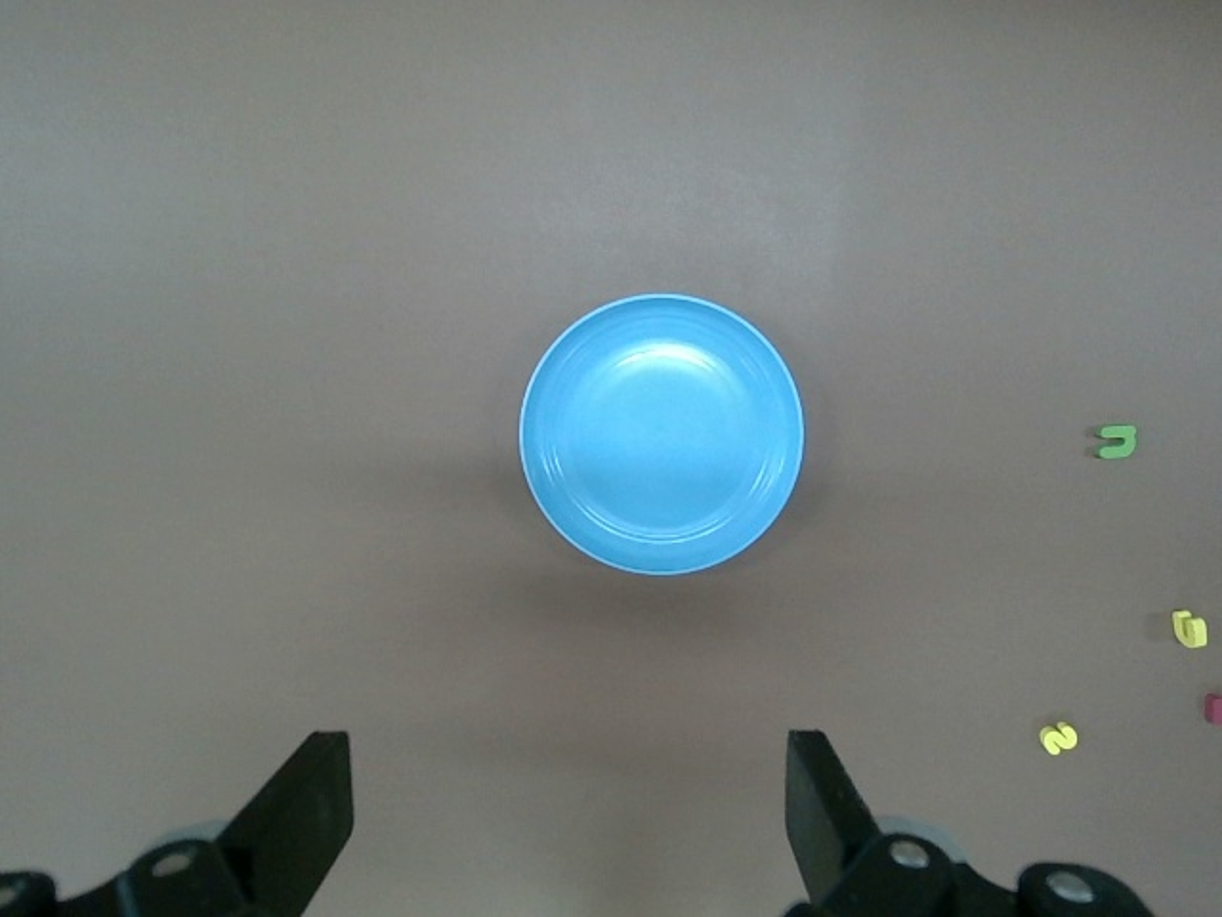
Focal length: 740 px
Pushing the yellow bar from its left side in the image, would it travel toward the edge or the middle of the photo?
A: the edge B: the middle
A
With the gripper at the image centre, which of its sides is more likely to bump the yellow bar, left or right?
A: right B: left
A
